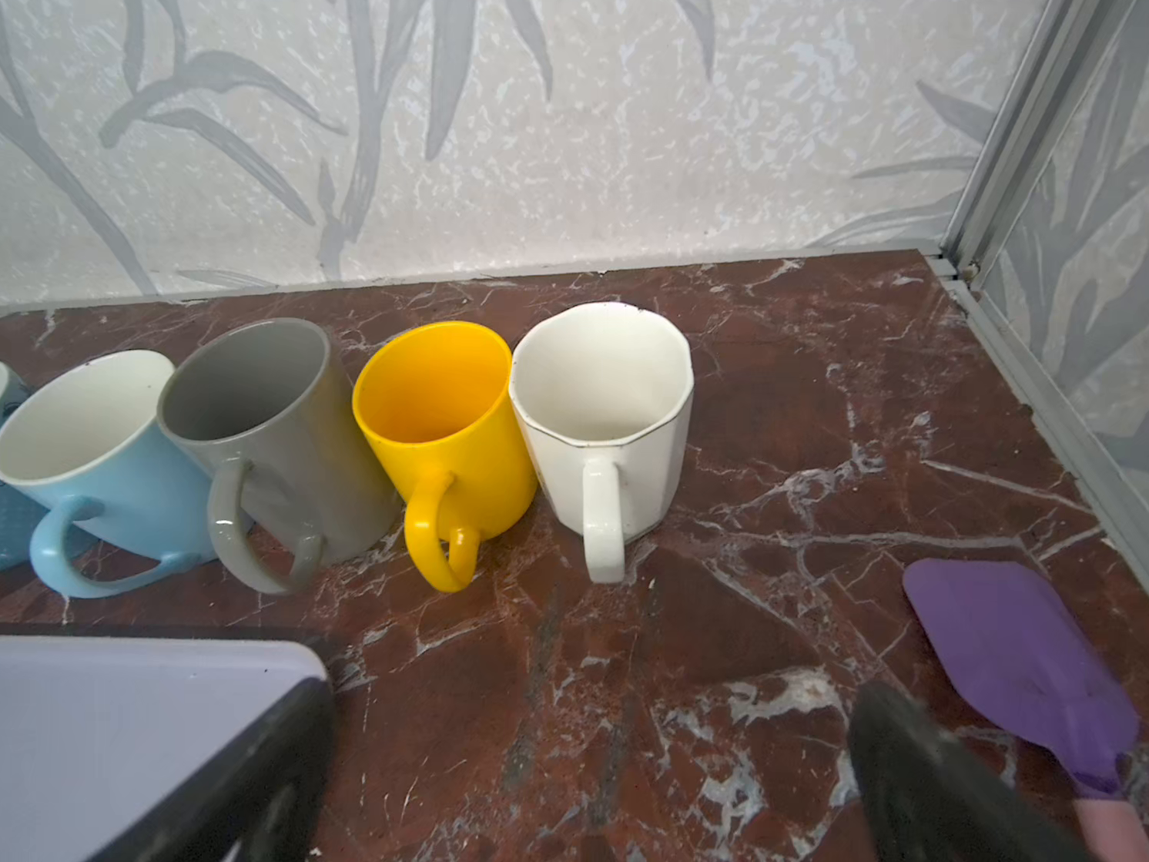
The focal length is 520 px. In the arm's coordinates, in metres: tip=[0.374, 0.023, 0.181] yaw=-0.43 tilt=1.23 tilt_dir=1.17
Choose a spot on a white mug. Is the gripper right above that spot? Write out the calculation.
White mug: pixel (600, 371)
Spot straight below the gripper: (618, 835)
Gap right in the picture ≈ 0.004 m
Gap up in the picture ≈ 0.176 m
Picture right, in the arm's axes = (cos(yaw), sin(yaw)) = (cos(-0.43), sin(-0.43)) = (0.909, -0.417)
Picture up, in the arm's axes = (-sin(yaw), cos(yaw)) = (0.417, 0.909)
Move = gap right × picture right + gap up × picture up = 0.004 × (0.909, -0.417) + 0.176 × (0.417, 0.909) = (0.077, 0.158) m
New position = tip + move = (0.374, 0.023) + (0.077, 0.158) = (0.451, 0.181) m
Length of the move = √(0.077² + 0.158²) = 0.176 m
Lined up (within 0.02 m)? 0.176 ≥ 0.02, so no
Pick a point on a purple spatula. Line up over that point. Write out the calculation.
Purple spatula: pixel (1016, 654)
Spot straight below the gripper: (618, 835)
Gap right in the picture ≈ 0.183 m
Gap up in the picture ≈ 0.055 m
Picture right, in the arm's axes = (cos(yaw), sin(yaw)) = (cos(-0.43), sin(-0.43)) = (0.909, -0.417)
Picture up, in the arm's axes = (-sin(yaw), cos(yaw)) = (0.417, 0.909)
Move = gap right × picture right + gap up × picture up = 0.183 × (0.909, -0.417) + 0.055 × (0.417, 0.909) = (0.189, -0.026) m
New position = tip + move = (0.374, 0.023) + (0.189, -0.026) = (0.563, -0.003) m
Length of the move = √(0.189² + (-0.026)²) = 0.191 m
Lined up before the move (within 0.02 m)? 0.191 ≥ 0.02, so no
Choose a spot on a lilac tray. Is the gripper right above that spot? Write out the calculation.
Lilac tray: pixel (30, 740)
Spot straight below the gripper: (618, 835)
Gap right in the picture ≈ -0.295 m
Gap up in the picture ≈ 0.042 m
Picture right, in the arm's axes = (cos(yaw), sin(yaw)) = (cos(-0.43), sin(-0.43)) = (0.909, -0.417)
Picture up, in the arm's axes = (-sin(yaw), cos(yaw)) = (0.417, 0.909)
Move = gap right × picture right + gap up × picture up = -0.295 × (0.909, -0.417) + 0.042 × (0.417, 0.909) = (-0.251, 0.161) m
New position = tip + move = (0.374, 0.023) + (-0.251, 0.161) = (0.123, 0.184) m
Length of the move = √((-0.251)² + 0.161²) = 0.298 m
Lined up (within 0.02 m)? 0.298 ≥ 0.02, so no
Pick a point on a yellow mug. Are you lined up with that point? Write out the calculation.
Yellow mug: pixel (430, 404)
Spot straight below the gripper: (618, 835)
Gap right in the picture ≈ -0.096 m
Gap up in the picture ≈ 0.184 m
Picture right, in the arm's axes = (cos(yaw), sin(yaw)) = (cos(-0.43), sin(-0.43)) = (0.909, -0.417)
Picture up, in the arm's axes = (-sin(yaw), cos(yaw)) = (0.417, 0.909)
Move = gap right × picture right + gap up × picture up = -0.096 × (0.909, -0.417) + 0.184 × (0.417, 0.909) = (-0.011, 0.207) m
New position = tip + move = (0.374, 0.023) + (-0.011, 0.207) = (0.363, 0.230) m
Length of the move = √((-0.011)² + 0.207²) = 0.207 m
Lined up (within 0.02 m)? 0.207 ≥ 0.02, so no
